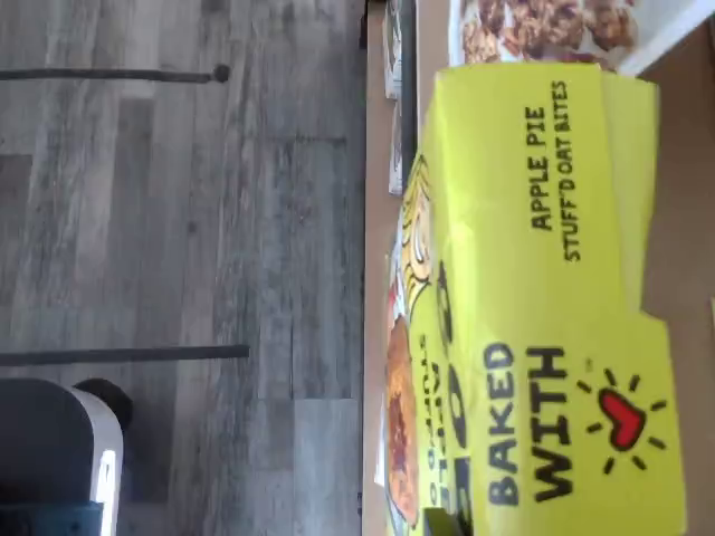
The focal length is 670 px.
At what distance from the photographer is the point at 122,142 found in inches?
42.85

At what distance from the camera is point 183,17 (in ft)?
3.79

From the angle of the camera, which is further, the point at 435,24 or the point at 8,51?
the point at 8,51

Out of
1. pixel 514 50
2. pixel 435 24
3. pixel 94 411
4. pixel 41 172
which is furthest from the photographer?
pixel 41 172

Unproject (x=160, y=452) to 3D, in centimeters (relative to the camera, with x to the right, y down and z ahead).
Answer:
(-29.4, 24.5, 96.2)

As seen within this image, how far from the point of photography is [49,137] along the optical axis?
3.563 feet

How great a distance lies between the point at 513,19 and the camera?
255mm

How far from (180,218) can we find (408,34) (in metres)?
0.76

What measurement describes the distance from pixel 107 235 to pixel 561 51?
0.93 meters

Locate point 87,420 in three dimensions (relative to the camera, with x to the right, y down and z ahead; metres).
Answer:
(-0.270, 0.135, 0.655)

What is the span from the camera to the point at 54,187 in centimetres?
106.4

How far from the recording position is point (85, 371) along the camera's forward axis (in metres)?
0.99

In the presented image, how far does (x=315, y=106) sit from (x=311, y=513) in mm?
638

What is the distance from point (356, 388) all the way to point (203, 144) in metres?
0.46

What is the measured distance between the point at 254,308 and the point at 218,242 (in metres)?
0.12

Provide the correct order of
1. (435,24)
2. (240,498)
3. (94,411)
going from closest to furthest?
(435,24) → (94,411) → (240,498)

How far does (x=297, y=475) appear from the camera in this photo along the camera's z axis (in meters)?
0.96

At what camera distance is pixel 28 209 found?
1.05 m

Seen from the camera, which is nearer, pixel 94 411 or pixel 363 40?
pixel 94 411

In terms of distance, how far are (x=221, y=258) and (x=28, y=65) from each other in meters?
0.47

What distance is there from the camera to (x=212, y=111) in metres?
1.11

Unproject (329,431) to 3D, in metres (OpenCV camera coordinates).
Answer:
(-0.056, 0.220, 0.980)

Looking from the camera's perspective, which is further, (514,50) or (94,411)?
(94,411)
